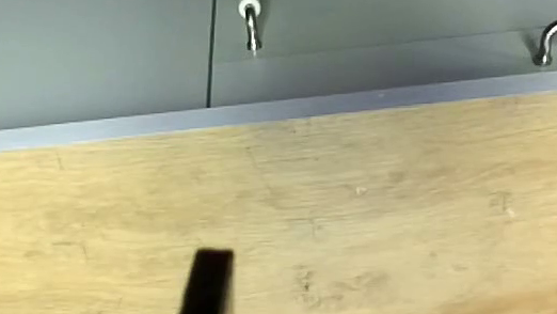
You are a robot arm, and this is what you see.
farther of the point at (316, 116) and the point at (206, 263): The point at (316, 116)
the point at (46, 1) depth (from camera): 27.0 inches
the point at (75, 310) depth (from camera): 18.4 inches
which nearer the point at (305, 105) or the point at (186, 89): The point at (305, 105)
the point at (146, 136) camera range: 16.7 inches
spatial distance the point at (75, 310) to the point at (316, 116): 7.4 inches
